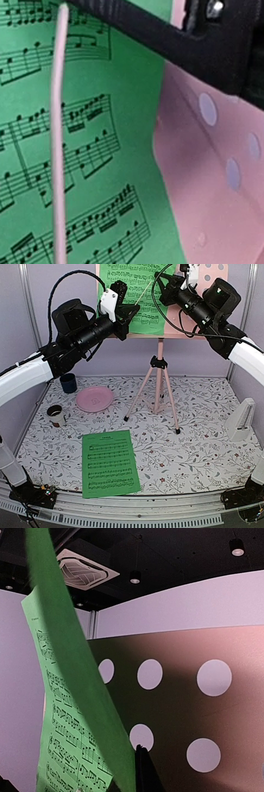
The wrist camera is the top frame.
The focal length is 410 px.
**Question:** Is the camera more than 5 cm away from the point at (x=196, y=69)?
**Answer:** Yes

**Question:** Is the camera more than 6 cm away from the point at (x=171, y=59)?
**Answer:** Yes

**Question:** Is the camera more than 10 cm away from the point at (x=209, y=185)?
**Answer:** Yes

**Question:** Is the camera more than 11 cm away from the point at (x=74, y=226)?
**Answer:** Yes

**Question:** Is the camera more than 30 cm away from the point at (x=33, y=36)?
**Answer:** No

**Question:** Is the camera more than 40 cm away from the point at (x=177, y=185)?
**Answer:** No

